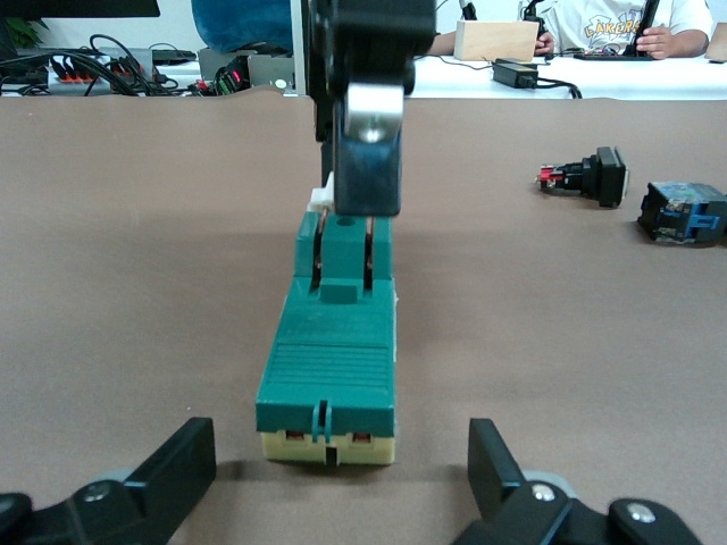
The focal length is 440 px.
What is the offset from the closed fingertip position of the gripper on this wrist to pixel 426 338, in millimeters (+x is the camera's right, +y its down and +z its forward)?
(38, -34, 41)

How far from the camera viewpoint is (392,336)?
16.0 cm

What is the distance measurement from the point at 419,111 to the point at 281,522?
57.0 centimetres

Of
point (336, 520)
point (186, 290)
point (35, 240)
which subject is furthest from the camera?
point (35, 240)

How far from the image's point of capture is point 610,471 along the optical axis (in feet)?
0.48

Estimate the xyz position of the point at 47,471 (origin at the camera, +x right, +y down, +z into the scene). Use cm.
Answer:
(-10.6, 6.5, 14.5)

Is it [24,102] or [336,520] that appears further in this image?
[24,102]

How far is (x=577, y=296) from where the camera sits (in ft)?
0.77

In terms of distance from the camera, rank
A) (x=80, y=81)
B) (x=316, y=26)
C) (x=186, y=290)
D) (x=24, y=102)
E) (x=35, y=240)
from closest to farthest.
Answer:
(x=316, y=26)
(x=186, y=290)
(x=35, y=240)
(x=24, y=102)
(x=80, y=81)

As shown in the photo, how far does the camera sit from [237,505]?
0.14m

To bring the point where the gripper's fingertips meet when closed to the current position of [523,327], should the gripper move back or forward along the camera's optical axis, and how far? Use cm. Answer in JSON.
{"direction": "forward", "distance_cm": 4.8}

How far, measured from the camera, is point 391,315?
0.17m

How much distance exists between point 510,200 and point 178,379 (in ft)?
0.89

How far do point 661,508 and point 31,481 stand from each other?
0.18 metres

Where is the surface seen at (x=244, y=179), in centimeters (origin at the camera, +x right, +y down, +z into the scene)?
(-10.5, -8.4, 37.9)

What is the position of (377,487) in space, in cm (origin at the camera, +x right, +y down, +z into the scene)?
(0.3, 6.8, 14.1)

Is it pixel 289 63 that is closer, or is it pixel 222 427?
pixel 222 427

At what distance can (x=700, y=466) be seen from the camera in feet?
0.49

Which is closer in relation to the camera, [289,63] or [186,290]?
[186,290]

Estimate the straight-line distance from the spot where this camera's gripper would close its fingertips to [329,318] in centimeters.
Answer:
4.7

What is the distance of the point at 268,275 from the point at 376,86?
0.14 metres

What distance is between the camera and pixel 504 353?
7.75 inches

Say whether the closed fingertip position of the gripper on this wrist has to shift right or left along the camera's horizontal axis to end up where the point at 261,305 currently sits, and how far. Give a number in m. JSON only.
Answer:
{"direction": "left", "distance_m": 0.043}

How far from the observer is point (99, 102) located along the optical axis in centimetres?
64.0

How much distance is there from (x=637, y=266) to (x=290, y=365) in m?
0.22

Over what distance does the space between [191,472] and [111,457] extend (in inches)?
1.47

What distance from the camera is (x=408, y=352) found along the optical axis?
0.20m
